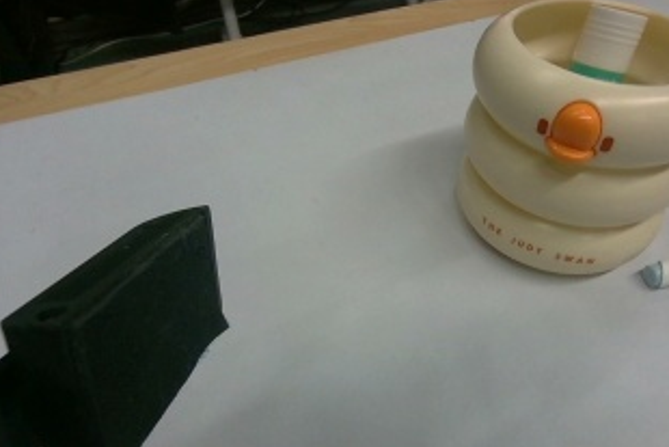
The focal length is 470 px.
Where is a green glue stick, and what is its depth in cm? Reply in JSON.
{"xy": [613, 26], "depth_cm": 20.5}
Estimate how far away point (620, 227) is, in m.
0.20
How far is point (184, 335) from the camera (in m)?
0.08
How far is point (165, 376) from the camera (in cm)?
7.2
